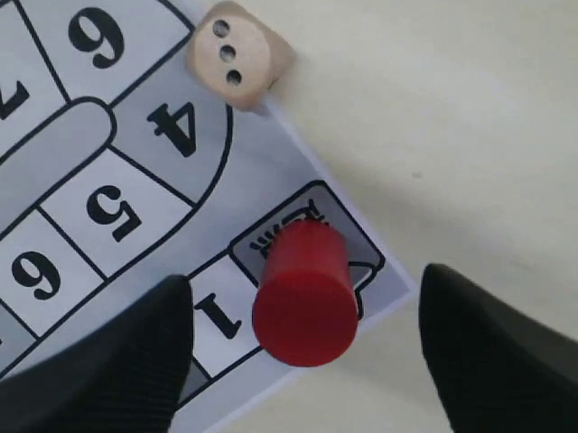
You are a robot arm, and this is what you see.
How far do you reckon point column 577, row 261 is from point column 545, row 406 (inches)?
6.0
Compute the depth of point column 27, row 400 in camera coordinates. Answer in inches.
2.4
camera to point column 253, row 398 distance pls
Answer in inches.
8.3
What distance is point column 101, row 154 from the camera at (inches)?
7.4
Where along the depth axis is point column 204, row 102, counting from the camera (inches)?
7.2
